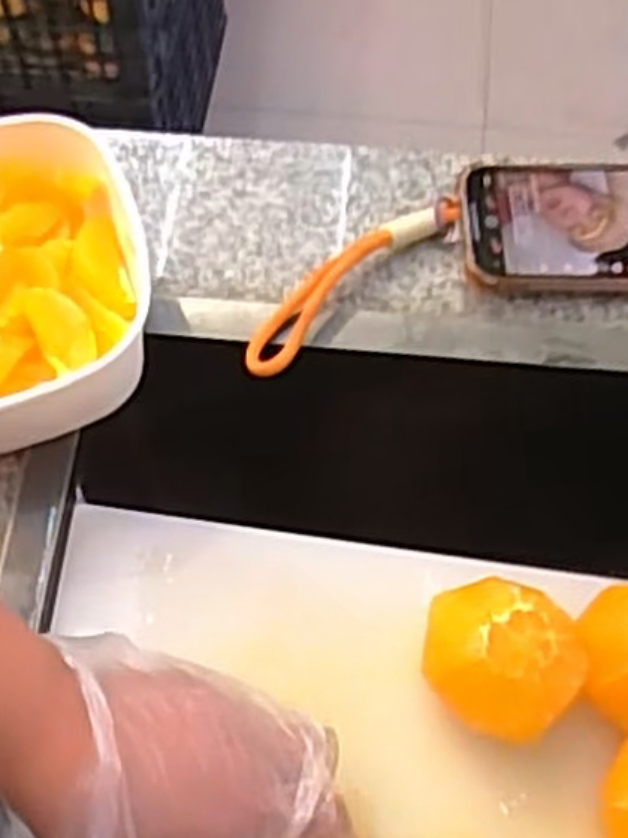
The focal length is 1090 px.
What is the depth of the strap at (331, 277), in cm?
52.9
